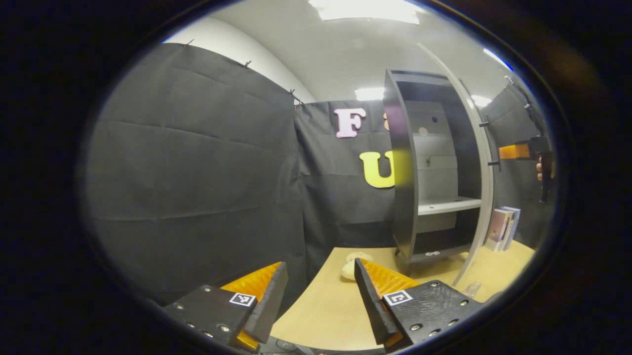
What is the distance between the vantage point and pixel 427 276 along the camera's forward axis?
0.386 meters

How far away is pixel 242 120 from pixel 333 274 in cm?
96.8

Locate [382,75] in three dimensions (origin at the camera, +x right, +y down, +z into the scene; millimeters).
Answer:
(1200, -2120, 2032)

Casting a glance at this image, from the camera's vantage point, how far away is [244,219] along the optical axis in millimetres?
691

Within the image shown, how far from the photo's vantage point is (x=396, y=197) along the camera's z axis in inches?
26.29

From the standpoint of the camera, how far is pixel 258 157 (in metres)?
0.838

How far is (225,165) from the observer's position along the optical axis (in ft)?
2.092

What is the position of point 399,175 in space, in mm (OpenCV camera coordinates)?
(352, -19, 599)

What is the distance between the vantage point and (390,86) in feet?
1.535

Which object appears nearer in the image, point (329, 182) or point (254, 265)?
point (254, 265)

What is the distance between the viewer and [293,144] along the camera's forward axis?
3.867 ft

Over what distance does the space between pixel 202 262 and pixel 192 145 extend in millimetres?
544

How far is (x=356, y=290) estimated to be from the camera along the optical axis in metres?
0.423

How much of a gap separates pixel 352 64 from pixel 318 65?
22.36 inches

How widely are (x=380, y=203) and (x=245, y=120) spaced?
1001 mm

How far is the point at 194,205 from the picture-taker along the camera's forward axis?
0.476 metres

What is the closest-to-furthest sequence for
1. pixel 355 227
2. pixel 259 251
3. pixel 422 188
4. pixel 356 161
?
pixel 422 188
pixel 259 251
pixel 355 227
pixel 356 161

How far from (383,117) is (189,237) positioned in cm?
154.0

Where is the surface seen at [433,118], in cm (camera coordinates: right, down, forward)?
(63.4, -37.3, 61.0)

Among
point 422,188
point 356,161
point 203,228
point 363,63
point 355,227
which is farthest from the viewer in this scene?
point 363,63

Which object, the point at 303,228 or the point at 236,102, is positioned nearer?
the point at 236,102

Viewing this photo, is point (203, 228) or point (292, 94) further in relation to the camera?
point (292, 94)
